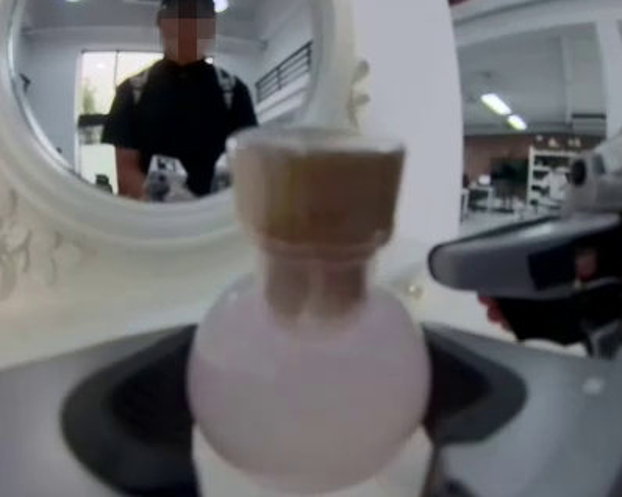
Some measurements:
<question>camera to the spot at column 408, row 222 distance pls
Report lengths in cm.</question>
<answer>Roughly 54 cm from the viewpoint.</answer>
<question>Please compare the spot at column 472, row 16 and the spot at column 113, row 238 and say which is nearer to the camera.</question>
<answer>Pretty sure it's the spot at column 113, row 238.</answer>
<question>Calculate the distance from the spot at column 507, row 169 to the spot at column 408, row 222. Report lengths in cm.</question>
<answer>Just about 648 cm.</answer>
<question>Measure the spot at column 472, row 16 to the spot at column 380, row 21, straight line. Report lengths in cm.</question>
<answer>About 265 cm apart.</answer>
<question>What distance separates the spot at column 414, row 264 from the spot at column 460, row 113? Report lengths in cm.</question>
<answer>My estimate is 72 cm.</answer>
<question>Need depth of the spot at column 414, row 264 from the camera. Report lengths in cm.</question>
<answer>About 33 cm from the camera.</answer>
